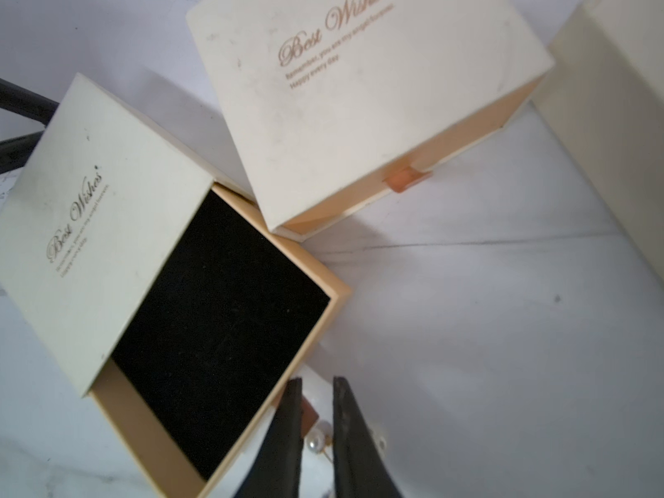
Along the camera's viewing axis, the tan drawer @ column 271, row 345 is 0.114m out.
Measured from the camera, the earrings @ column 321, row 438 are 0.115m away.
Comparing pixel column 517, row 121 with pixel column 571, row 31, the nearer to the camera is pixel column 571, row 31.
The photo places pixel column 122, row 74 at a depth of 0.156m.
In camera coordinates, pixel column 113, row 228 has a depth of 0.105m.
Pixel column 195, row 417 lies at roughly 0.118m from the camera.
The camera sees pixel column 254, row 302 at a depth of 0.117m.
